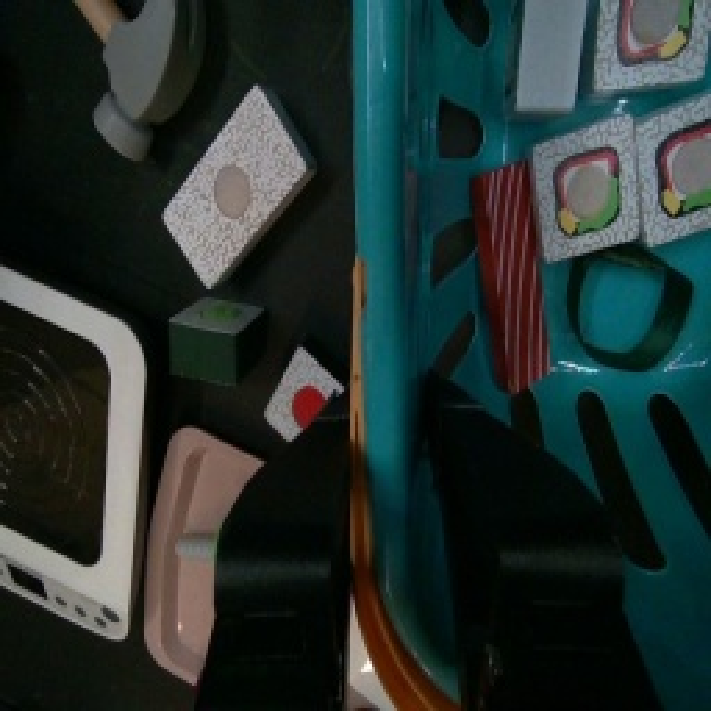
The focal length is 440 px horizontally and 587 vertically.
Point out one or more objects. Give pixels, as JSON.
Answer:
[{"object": "basket", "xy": [595, 476]}]

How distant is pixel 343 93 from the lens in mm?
195
